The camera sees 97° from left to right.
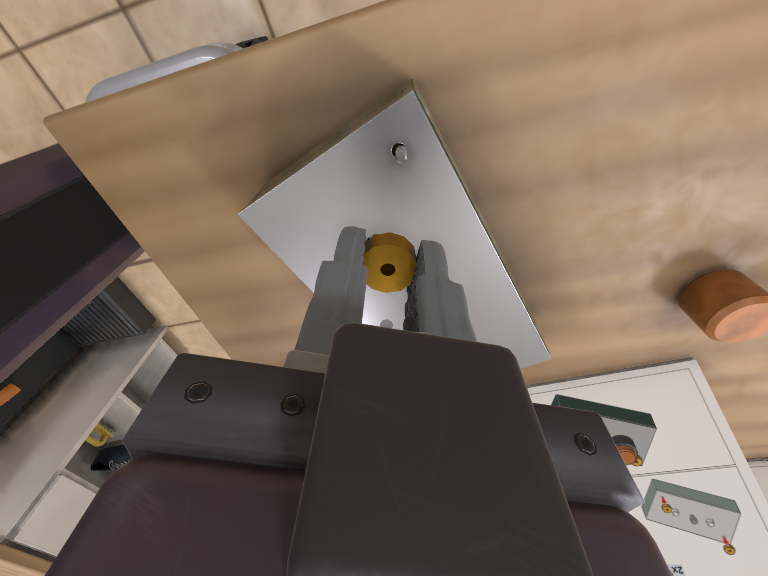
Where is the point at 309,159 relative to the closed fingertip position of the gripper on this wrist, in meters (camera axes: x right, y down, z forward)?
(-0.047, -0.065, 0.050)

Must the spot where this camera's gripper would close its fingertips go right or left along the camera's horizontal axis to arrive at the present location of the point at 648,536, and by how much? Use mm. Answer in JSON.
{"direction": "right", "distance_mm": 44}

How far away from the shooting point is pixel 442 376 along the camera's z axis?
5.1 centimetres

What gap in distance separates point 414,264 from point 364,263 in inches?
0.85

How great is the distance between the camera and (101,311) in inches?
54.11

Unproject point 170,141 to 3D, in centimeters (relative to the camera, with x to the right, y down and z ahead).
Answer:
(-14.8, -10.1, 23.7)

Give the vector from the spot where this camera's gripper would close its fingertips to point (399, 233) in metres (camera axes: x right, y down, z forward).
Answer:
(0.008, -0.021, 0.059)

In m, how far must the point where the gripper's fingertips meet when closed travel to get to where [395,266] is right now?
0.010

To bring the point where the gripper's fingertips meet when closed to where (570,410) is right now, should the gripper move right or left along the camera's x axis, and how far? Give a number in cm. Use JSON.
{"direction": "right", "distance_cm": 4.1}

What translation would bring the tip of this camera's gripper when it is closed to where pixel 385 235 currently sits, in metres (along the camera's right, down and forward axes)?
(-0.001, -0.010, -0.009)

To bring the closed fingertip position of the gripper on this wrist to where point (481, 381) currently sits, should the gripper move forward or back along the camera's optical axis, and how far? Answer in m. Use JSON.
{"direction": "back", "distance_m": 0.106}

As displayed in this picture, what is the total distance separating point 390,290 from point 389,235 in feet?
0.084

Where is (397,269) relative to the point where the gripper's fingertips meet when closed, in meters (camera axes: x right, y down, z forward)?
(0.004, 0.005, -0.008)

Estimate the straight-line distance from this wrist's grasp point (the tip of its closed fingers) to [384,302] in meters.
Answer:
0.097

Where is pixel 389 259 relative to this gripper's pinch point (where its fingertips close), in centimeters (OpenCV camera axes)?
(0.1, 0.1, -1.1)

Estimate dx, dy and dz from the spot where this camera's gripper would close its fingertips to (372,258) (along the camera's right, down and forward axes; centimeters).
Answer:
(-0.7, 0.0, -1.1)

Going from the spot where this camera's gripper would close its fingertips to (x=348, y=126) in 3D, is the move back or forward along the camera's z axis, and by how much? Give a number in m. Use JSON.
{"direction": "forward", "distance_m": 0.055}

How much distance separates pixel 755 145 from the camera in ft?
0.738

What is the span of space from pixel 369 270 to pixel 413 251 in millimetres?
21

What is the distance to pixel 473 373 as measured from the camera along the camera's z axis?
5.2 cm
